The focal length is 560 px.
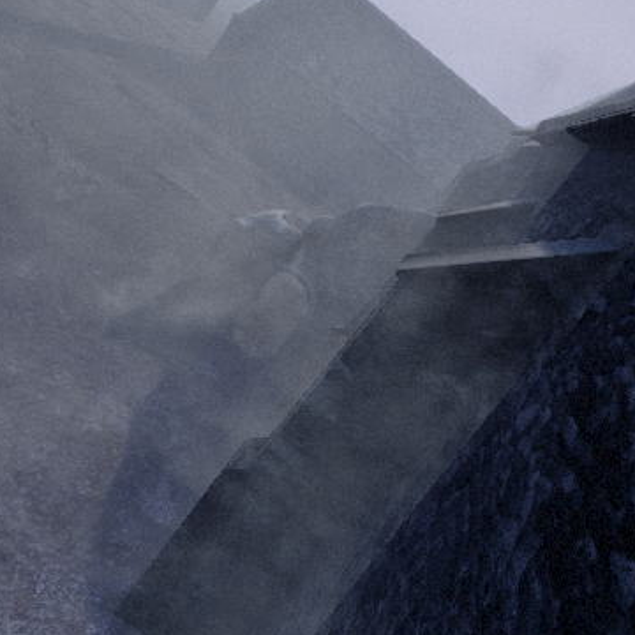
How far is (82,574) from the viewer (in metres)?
6.43

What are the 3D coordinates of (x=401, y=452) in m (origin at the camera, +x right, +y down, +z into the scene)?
(0.75, 1.17, 4.88)

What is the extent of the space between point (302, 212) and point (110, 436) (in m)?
15.6

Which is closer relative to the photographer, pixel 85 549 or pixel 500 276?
pixel 500 276

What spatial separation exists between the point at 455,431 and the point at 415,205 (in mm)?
31887

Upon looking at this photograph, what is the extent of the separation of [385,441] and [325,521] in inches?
41.0

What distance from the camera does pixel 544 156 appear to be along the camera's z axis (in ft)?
35.9

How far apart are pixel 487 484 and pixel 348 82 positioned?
35539 mm

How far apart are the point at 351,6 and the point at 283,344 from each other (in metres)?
32.7

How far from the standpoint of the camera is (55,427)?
771 cm

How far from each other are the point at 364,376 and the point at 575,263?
192 centimetres

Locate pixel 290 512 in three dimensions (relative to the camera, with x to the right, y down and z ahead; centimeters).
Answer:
(-22, 181, 537)

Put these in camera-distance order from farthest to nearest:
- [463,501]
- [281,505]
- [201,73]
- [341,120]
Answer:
[341,120] > [201,73] > [281,505] > [463,501]

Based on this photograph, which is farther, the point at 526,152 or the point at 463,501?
the point at 526,152

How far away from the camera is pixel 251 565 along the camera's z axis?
5.66 metres

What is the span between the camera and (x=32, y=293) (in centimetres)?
945

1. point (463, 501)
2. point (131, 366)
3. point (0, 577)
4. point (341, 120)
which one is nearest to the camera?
point (463, 501)

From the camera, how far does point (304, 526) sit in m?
5.38

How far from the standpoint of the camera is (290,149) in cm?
3048

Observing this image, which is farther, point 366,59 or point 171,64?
point 366,59

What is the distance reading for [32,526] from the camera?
654 centimetres

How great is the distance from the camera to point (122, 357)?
375 inches

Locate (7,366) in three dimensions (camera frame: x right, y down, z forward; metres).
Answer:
(-4.03, 0.63, 8.05)
